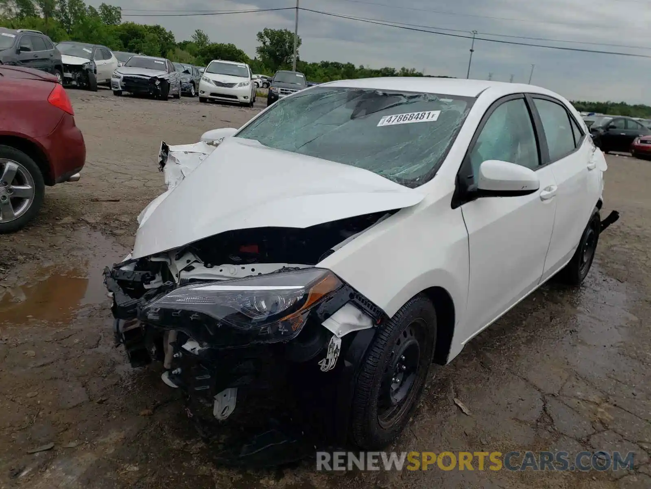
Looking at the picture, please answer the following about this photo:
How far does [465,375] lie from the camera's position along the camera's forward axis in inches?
122

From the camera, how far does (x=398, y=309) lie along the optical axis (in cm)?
209

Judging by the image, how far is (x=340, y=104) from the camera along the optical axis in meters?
3.27

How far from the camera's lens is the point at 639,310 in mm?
4320

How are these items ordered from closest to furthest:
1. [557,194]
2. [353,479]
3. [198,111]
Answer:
[353,479] → [557,194] → [198,111]

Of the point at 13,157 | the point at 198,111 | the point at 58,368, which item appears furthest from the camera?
the point at 198,111

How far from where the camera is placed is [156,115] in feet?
45.3

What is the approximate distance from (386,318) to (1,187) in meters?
3.81

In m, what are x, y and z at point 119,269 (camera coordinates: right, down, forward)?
(-0.97, 0.12, 2.43)

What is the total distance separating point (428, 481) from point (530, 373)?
127 centimetres

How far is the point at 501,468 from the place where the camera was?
2371 mm

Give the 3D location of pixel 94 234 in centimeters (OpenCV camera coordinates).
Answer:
(-216, -9, 480)

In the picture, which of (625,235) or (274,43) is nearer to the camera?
(625,235)

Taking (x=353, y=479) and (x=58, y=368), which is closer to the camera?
(x=353, y=479)

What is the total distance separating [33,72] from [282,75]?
18418 mm

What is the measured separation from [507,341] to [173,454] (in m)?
2.35

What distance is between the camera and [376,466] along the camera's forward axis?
230cm

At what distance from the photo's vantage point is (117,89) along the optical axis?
17219mm

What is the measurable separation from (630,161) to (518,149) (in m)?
16.9

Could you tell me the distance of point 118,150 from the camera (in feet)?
27.8

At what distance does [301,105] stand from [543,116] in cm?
165

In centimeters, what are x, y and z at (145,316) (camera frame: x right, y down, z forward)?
(-66, 26, 190)

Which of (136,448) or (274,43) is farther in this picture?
(274,43)
